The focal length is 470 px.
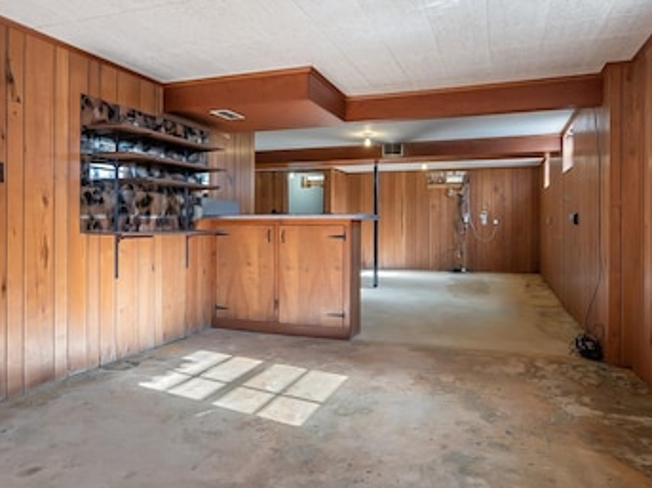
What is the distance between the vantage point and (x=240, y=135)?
211 inches

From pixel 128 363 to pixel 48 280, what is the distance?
88 cm

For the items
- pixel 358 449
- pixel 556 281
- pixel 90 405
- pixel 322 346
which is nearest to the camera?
pixel 358 449

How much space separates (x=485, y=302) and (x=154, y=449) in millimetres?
5007

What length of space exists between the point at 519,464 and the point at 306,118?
132 inches

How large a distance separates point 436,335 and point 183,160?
2.85 meters

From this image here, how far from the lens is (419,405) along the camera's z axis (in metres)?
2.80

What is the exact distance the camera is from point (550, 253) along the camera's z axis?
25.3 ft

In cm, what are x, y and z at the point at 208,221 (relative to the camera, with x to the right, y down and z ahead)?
(-121, -24, 477)

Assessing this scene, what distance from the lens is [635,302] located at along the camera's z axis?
3.43 m

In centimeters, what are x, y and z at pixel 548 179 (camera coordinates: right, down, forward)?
(376, -111, 791)

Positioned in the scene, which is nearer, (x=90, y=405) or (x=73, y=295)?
(x=90, y=405)

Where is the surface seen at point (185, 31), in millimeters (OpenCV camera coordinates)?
(-908, -1379, 2951)

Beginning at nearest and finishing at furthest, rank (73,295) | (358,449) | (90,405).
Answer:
(358,449) → (90,405) → (73,295)

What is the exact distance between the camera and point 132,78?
148 inches

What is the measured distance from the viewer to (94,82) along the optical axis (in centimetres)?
341

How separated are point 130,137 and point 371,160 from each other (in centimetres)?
505

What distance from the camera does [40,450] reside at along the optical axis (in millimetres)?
2231

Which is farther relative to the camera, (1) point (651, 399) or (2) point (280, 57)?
(2) point (280, 57)

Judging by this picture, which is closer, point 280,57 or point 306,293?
point 280,57

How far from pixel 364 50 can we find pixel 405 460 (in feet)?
8.63

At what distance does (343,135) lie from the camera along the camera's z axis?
6984 mm

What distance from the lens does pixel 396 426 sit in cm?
252
